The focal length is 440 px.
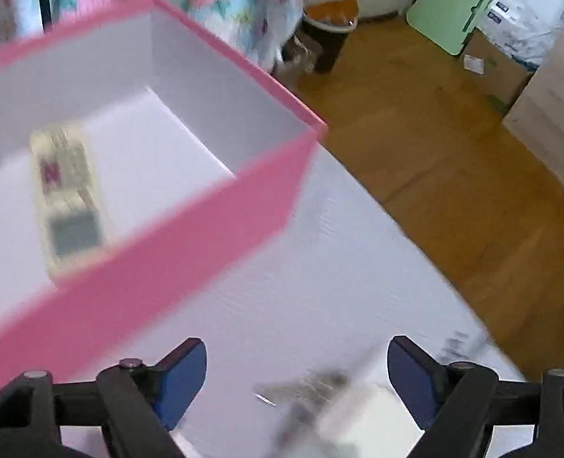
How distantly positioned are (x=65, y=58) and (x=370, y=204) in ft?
0.934

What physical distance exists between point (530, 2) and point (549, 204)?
39.34 inches

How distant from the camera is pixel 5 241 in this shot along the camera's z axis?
28.5 cm

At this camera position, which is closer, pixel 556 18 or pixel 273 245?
pixel 273 245

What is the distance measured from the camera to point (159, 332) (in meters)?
0.277

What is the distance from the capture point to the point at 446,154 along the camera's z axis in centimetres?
159.4

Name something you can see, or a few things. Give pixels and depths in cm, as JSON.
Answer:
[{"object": "box", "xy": [161, 246], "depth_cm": 21.2}]

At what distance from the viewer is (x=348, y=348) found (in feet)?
0.973

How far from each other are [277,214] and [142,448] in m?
0.245

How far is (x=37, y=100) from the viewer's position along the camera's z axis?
30.6 centimetres

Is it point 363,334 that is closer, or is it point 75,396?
point 75,396

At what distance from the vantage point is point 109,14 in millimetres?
300

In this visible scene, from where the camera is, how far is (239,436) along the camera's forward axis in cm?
25.0

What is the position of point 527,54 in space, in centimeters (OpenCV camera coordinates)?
(111.1, -81.8, 165.1)

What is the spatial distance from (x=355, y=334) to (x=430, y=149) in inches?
56.70

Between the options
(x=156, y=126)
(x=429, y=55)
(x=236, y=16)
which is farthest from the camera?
(x=429, y=55)

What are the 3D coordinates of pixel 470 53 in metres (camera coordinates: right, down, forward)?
(0.929, -0.886, 1.903)

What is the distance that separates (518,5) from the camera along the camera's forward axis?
162.1 cm
